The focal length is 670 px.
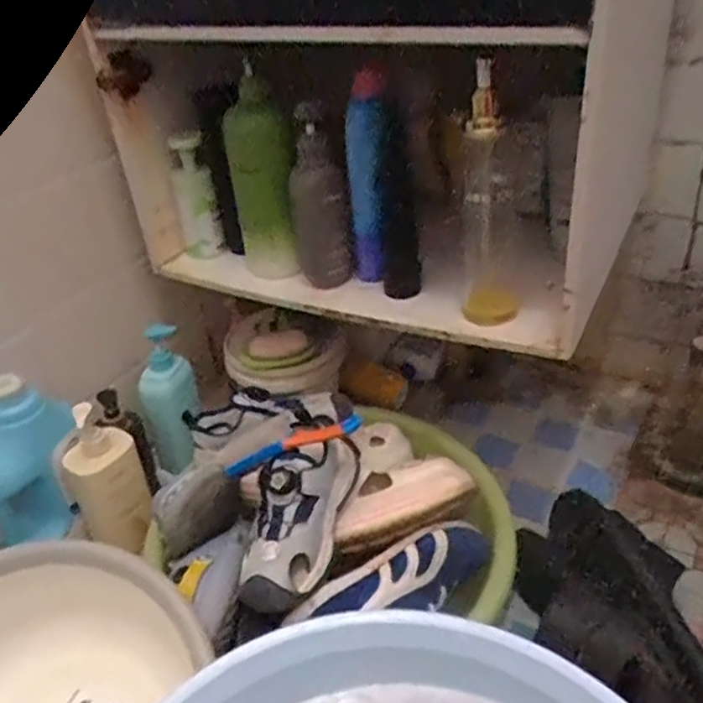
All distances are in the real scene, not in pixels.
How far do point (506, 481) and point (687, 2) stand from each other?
2.206 feet

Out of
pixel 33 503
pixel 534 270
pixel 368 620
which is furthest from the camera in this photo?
pixel 33 503

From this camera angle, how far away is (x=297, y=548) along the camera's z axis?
618 millimetres

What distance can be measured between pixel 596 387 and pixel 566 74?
66.6cm

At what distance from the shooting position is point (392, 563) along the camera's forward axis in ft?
2.186

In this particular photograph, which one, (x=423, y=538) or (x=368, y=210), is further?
(x=368, y=210)

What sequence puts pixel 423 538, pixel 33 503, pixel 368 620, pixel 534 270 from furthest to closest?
pixel 33 503 > pixel 534 270 > pixel 423 538 > pixel 368 620

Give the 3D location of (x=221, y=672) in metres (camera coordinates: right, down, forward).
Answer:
(-0.087, 0.216, 0.451)

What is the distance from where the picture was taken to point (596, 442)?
1080 mm

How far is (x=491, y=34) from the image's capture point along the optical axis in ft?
1.846

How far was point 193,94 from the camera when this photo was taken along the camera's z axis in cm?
81.5

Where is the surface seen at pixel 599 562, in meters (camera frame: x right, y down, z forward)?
(0.288, 0.245, 0.776)

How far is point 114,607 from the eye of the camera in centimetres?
72.3

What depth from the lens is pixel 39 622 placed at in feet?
2.383

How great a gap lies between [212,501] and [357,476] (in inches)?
6.17

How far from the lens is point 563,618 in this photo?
31.26 inches

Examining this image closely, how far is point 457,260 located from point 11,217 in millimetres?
567

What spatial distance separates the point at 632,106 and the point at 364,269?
0.445 meters

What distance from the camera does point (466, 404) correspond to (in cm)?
123.1

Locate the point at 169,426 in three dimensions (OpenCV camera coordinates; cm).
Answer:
(-25.5, 10.5, 93.3)

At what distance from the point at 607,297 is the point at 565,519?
43.9 centimetres

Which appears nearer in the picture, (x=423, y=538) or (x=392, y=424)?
(x=423, y=538)

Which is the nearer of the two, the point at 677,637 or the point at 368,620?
the point at 368,620
